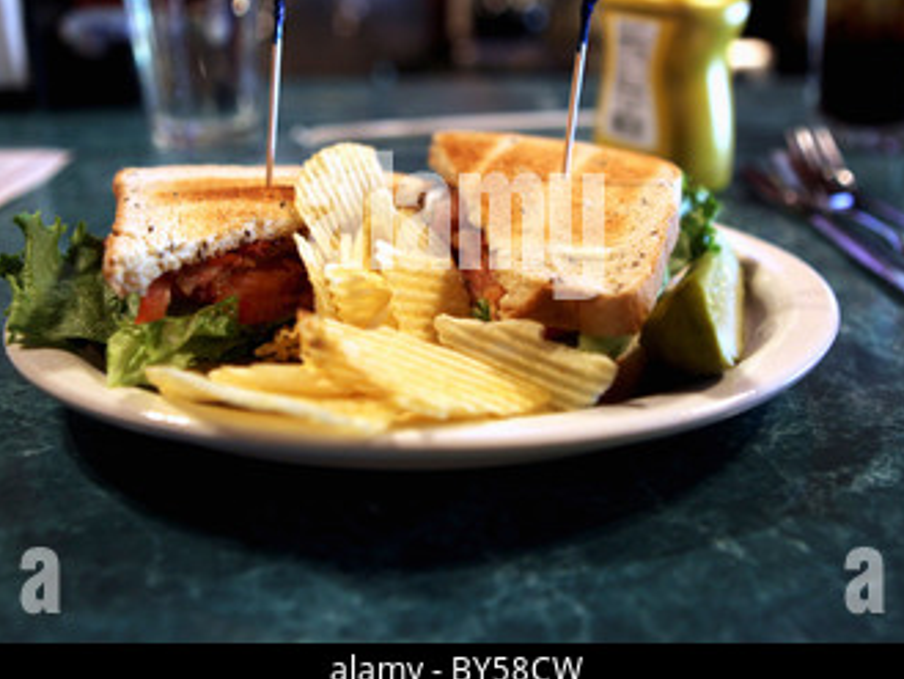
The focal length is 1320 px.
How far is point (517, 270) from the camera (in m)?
0.394
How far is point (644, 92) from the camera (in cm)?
60.9
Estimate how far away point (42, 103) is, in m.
0.832
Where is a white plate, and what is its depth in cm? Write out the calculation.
Position in the image: (501, 443)
Edge pixels: (39, 386), (831, 344)
Size in the image = sqrt((831 - 39)^2 + (386 - 344)^2) = 793 px
Actual size: about 21.0 cm
Distance = focal length * actual size / size in the image = 1320 * 21.0 / 793 = 35.0 cm
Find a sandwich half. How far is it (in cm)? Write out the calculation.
Position in the image: (561, 229)
Edge pixels: (430, 163), (666, 273)
Size in the image = sqrt((666 - 430)^2 + (273 - 163)^2) = 260 px
Actual size: about 8.4 cm
Distance = focal length * actual size / size in the image = 1320 * 8.4 / 260 = 42.6 cm
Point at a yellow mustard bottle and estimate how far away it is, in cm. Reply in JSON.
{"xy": [671, 48], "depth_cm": 59.3}
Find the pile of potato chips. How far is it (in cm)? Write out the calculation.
Position in the image: (388, 325)
Edge pixels: (152, 369), (608, 386)
Size in the image = sqrt((608 - 152)^2 + (386 - 369)^2) = 456 px
Actual size: about 12.9 cm
Distance = focal length * actual size / size in the image = 1320 * 12.9 / 456 = 37.3 cm
